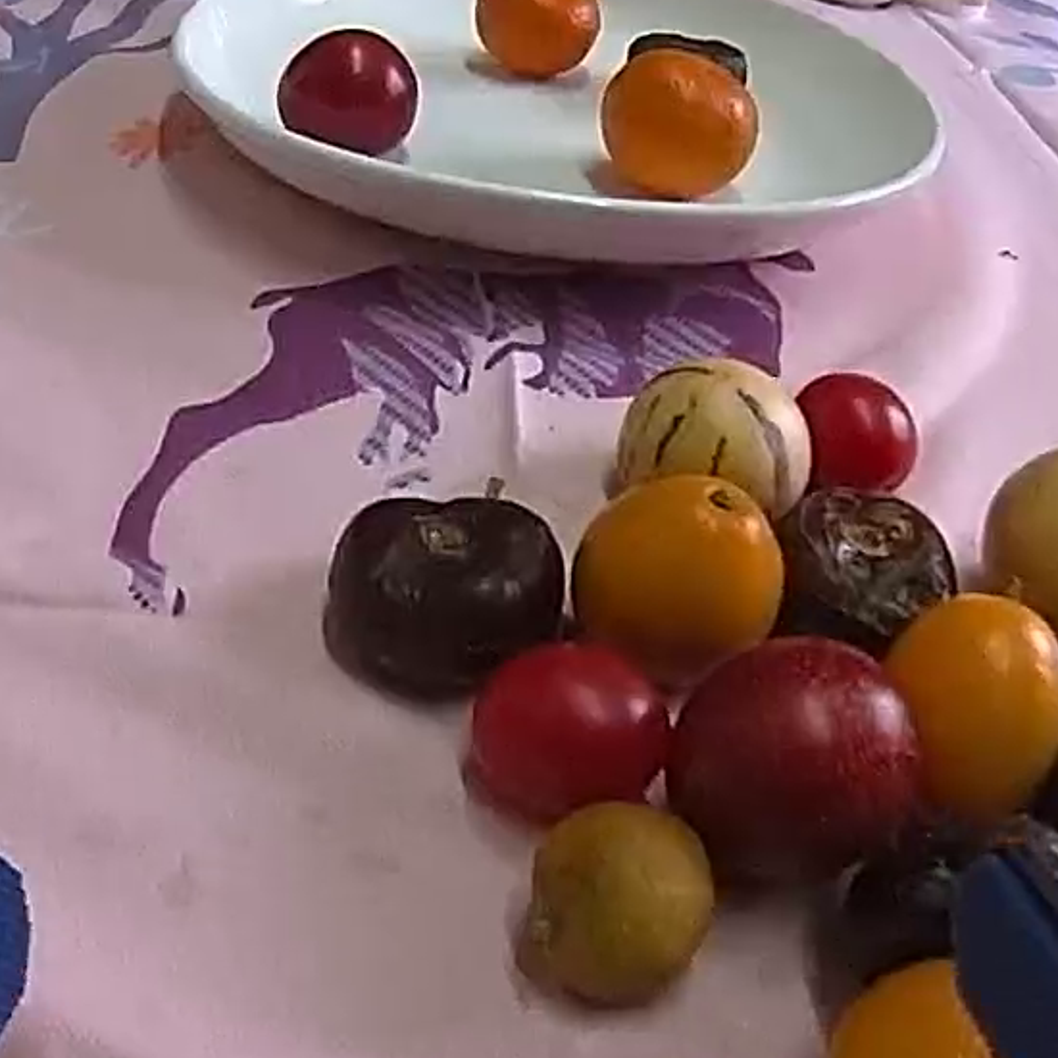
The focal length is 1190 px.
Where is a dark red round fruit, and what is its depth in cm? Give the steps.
Location: (574, 722)
Endpoints: (466, 757), (664, 703)
Span in pixels = √((664 - 466)² + (757 - 703)²) = 205 px
True span ≈ 3.2 cm
Depth = focal length × true span / span in pixels = 1190 × 3.2 / 205 = 18.6 cm
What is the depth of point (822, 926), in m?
0.176
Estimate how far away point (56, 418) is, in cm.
25.7
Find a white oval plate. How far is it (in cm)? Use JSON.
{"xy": [872, 131], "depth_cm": 37.7}
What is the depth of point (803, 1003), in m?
0.166
